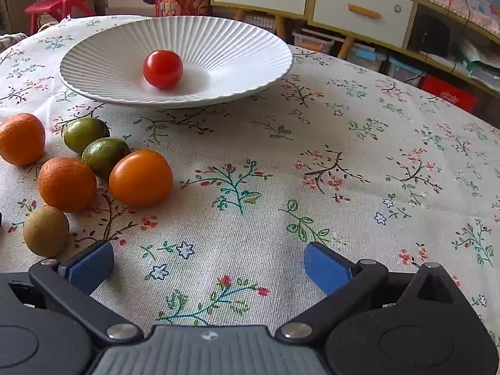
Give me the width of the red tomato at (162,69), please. 36 mm
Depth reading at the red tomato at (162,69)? 240 mm
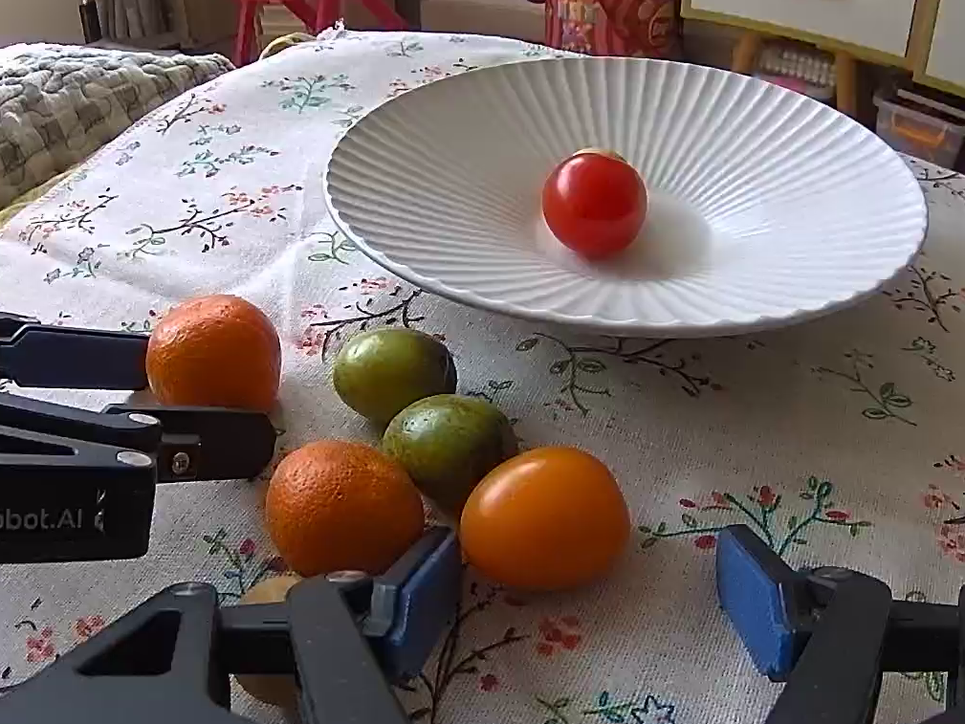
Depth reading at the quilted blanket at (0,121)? 297 mm
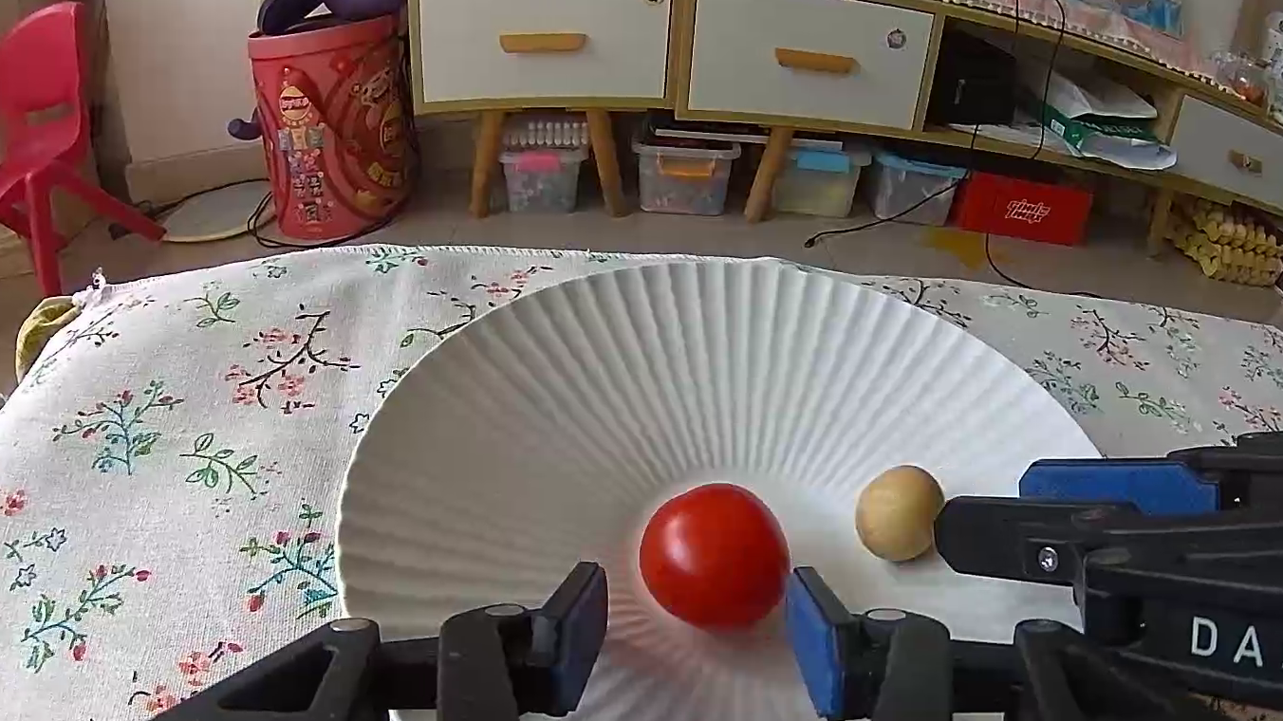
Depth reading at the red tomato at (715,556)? 164 mm
